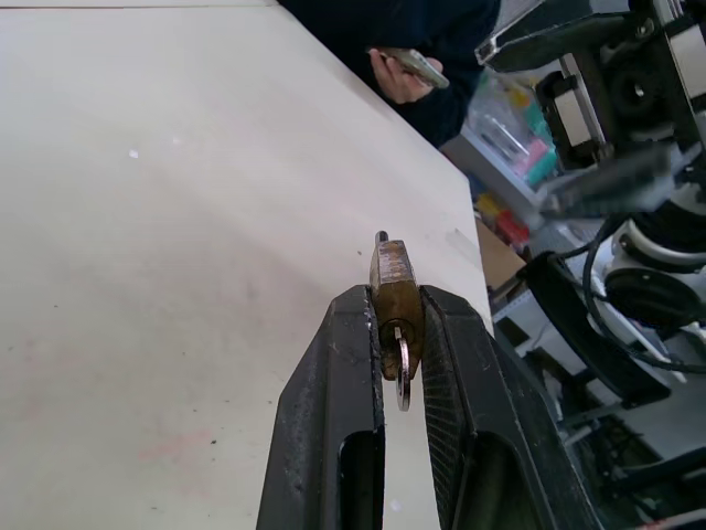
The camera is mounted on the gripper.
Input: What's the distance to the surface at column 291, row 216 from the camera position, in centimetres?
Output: 28.0 cm
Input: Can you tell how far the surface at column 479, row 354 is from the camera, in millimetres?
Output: 70 mm
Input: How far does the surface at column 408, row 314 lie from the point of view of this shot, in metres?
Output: 0.091 m
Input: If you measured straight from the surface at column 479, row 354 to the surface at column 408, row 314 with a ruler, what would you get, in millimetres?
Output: 23 mm
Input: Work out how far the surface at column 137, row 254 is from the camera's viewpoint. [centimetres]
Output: 18.0 cm
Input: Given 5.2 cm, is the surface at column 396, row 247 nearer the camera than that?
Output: No
